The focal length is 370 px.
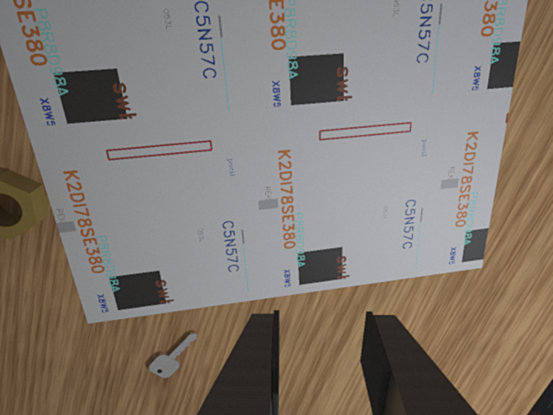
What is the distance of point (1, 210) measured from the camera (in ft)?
0.719

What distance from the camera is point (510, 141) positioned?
0.256 meters

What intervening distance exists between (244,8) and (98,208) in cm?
14.6

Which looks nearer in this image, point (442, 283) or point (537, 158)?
point (537, 158)

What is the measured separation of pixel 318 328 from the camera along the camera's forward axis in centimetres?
29.1

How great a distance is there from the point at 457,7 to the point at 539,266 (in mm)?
214

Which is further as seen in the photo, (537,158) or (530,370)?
(530,370)

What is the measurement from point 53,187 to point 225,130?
10.8cm

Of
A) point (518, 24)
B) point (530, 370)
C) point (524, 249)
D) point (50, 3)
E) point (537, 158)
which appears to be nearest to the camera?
point (50, 3)

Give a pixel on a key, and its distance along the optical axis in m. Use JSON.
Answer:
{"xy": [170, 359], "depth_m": 0.276}

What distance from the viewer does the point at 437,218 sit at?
27.0 cm

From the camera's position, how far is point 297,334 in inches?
11.42

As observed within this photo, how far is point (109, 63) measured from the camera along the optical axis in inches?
7.94

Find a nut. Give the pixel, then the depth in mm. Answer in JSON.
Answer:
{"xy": [28, 201], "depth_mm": 206}

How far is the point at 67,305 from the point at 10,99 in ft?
0.441

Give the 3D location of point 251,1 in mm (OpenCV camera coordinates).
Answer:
(-14, -111, 201)

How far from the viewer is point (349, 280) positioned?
0.278 meters

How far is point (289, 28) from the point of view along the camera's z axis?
0.685 feet

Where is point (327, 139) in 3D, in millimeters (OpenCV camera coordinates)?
(32, -43, 236)
